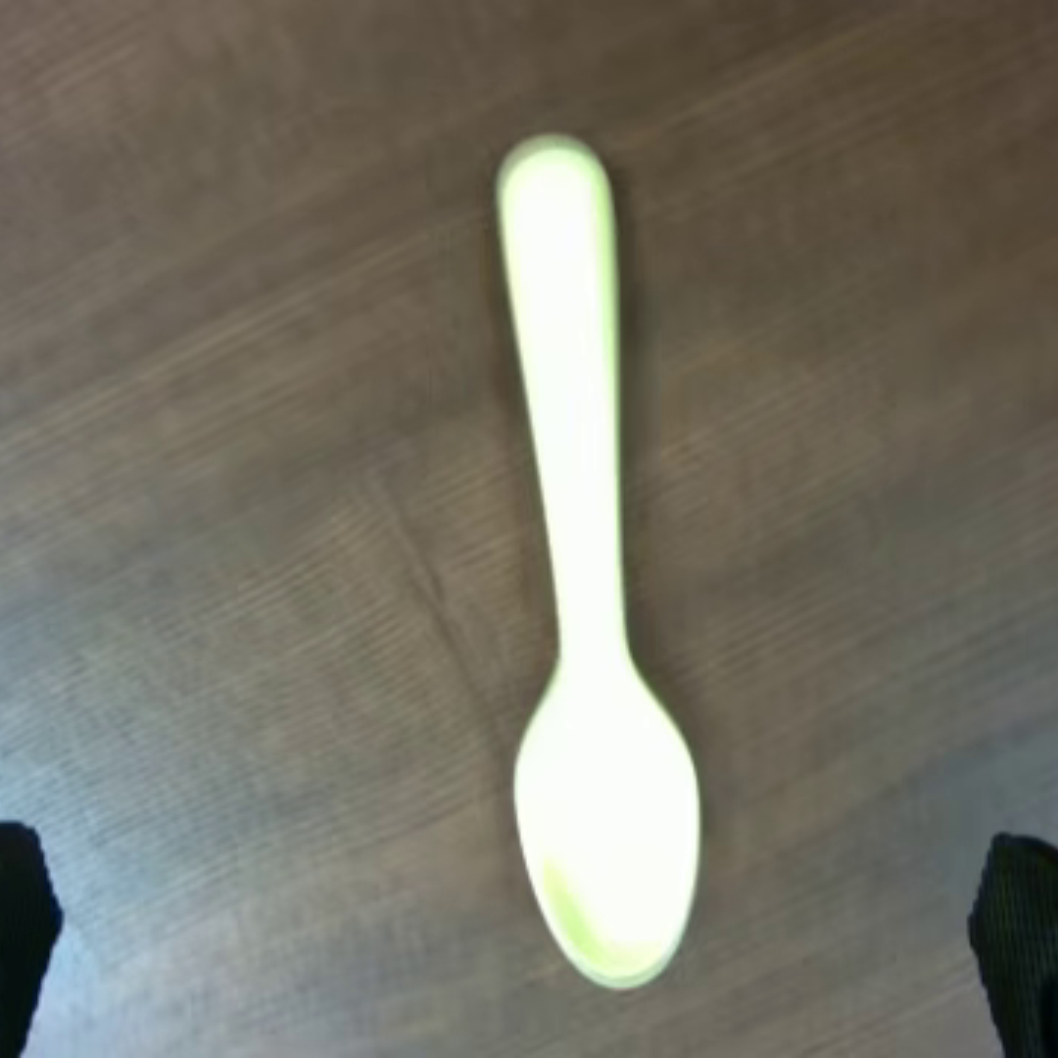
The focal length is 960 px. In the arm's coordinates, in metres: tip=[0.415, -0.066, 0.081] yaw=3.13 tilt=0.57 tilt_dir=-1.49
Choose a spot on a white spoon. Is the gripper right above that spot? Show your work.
White spoon: pixel (601, 768)
Where the gripper would land: (537, 776)
Offset right in the image: about 0.011 m
Offset up in the image: about 0.002 m
Image right, in the arm's axes = (cos(yaw), sin(yaw)) = (cos(3.13), sin(3.13)) = (-1.000, 0.012)
Image up, in the arm's axes = (-sin(yaw), cos(yaw)) = (-0.012, -1.000)
Move = offset right * image right + offset up * image up = 0.011 * (-1.000, 0.012) + 0.002 * (-0.012, -1.000) = (-0.011, -0.002) m
Goal = tip + move = (0.415, -0.066) + (-0.011, -0.002) = (0.404, -0.068) m
Distance to move = sqrt((-0.011)^2 + (-0.002)^2) = 0.011 m
Lined up (within 0.02 m)? 0.011 < 0.02, so yes
